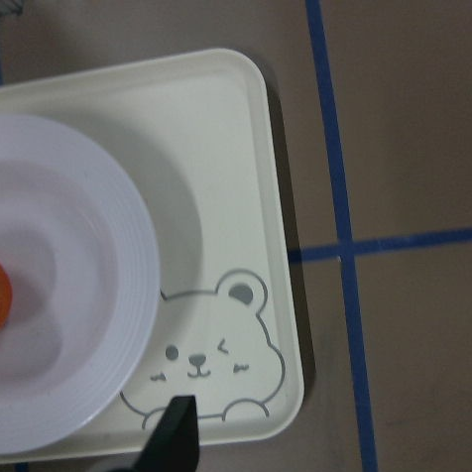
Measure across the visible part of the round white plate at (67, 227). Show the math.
Physical size ≈ 20.7 cm
Edge pixels: (70, 129), (70, 433)
Apparent size = 433 - 129 = 304 px
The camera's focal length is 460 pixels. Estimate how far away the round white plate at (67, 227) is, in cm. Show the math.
Depth = focal length · physical size / apparent size = 460 · 20.7 / 304 = 31.3 cm
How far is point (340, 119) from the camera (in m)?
0.31
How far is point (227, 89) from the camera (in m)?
0.32
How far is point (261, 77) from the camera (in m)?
0.31
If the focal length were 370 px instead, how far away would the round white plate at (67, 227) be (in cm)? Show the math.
Depth = focal length · physical size / apparent size = 370 · 20.7 / 304 = 25.2 cm
